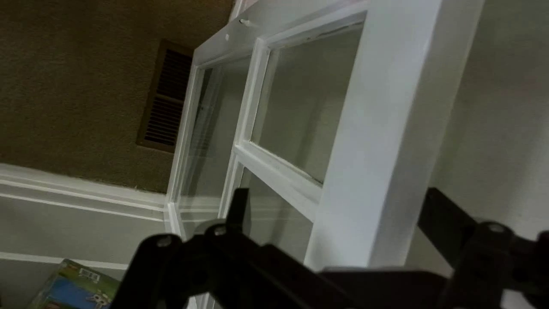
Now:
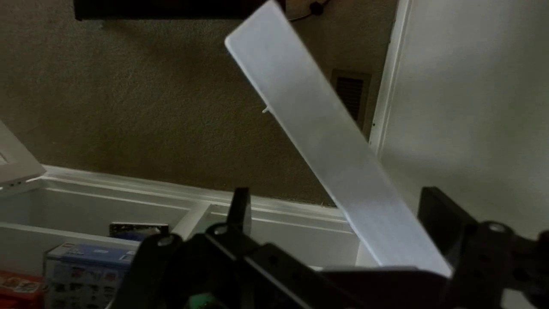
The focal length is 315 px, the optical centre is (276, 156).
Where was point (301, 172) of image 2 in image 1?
[112, 150]
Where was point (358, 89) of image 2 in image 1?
[188, 68]
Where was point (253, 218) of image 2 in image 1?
[34, 199]
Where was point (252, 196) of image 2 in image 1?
[42, 172]
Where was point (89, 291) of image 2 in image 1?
out of view
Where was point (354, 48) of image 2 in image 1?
[188, 22]
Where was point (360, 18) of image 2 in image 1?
out of view
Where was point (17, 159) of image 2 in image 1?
out of view
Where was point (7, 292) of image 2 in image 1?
out of view
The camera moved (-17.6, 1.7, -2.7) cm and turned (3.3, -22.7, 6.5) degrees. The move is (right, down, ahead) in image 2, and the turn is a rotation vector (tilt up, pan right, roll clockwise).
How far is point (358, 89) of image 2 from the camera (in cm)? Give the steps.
Match in image 1: (188, 68)
Lens distortion: small
With the camera's turn undone = (188, 68) rotated by (-3.3, 22.7, -6.5) degrees = (307, 93)
Shift in x = 307 - 358 = -51 px
Pixels from centre = 307 - 276 = 31 px
Depth = (focal length * move right - pixels from centre * move ahead) / shift = (315 * (-17.6) - 31 * (-2.7)) / (-51) = (-5544 - (-83.7)) / (-51) = -5460.3 / (-51) = 107.1 cm
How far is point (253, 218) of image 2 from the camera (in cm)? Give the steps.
Match in image 1: (34, 199)
Lens distortion: small
With the camera's turn undone = (34, 199) rotated by (-3.3, 22.7, -6.5) degrees = (197, 225)
Shift in x = 197 - 253 = -56 px
Pixels from centre = 197 - 276 = -79 px
Depth = (focal length * move right - pixels from centre * move ahead) / shift = (315 * (-17.6) - (-79) * (-2.7)) / (-56) = (-5544 - 213.3) / (-56) = -5757.3 / (-56) = 102.8 cm
